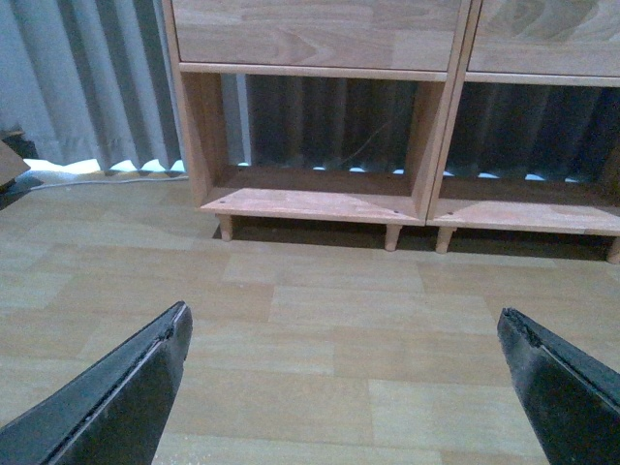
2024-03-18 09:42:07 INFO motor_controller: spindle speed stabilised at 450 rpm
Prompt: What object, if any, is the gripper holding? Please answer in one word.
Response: Nothing

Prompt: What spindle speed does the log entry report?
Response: The log entry reports a spindle speed of 450 rpm.

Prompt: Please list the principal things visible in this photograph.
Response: Wooden furniture, curtain, floor, cable, dark gripper fingers

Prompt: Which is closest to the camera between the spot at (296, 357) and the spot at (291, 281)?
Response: The spot at (296, 357).

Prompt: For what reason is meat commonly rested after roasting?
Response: Meat is rested after roasting so that it retains more of its juices when it is carved.

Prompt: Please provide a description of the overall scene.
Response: The photograph shows an indoor area with a pale, wood-look floor and wooden furniture raised on short legs. A bluish-grey curtain hangs behind the furniture, and a thin cable runs along the floor at the left. Two dark, textured shapes extend into the view from the lower corners.

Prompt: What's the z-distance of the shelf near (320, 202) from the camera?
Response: Approximately 42.5 inches.

